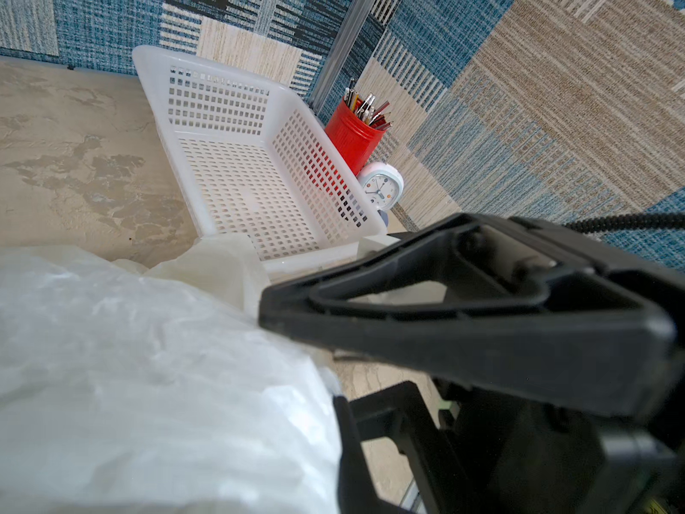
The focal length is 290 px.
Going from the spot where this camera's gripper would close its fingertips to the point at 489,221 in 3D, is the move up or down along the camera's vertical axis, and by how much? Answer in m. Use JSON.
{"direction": "up", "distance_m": 0.059}

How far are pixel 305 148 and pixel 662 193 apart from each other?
590 mm

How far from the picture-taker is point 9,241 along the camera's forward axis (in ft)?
0.874

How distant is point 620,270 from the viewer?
0.202 feet

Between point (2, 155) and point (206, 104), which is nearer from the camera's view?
point (2, 155)

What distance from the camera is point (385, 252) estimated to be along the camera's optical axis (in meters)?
0.090

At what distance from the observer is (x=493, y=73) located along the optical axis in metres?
0.563

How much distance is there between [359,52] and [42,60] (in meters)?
0.626

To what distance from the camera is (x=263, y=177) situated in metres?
0.511

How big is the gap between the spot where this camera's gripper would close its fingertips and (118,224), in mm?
361

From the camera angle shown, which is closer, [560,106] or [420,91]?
[560,106]

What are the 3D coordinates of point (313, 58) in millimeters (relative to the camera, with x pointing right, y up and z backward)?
(-76, 483, -732)

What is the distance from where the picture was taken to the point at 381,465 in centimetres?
33.8

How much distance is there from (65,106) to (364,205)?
0.437 metres

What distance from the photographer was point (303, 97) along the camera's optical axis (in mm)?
811

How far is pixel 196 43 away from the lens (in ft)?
1.774

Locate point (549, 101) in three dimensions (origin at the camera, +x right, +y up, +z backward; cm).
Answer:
(37.5, 26.4, -52.3)

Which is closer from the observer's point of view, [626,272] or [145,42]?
[626,272]

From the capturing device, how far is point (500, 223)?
96 mm

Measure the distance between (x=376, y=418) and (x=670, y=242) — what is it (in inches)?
25.12

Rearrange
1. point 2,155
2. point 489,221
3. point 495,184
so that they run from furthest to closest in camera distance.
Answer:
point 495,184 > point 2,155 > point 489,221

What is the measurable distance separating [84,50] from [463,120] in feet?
2.299

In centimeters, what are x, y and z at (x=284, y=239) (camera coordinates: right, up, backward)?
(-9.4, 2.7, -45.5)

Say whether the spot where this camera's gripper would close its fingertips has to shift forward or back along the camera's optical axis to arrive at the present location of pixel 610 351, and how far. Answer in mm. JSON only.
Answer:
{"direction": "back", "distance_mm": 44}

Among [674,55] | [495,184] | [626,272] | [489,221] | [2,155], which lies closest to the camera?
[626,272]

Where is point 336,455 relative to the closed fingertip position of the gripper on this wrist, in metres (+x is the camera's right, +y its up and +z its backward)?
(0.001, 0.002, 0.025)

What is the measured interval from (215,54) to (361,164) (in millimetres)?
374
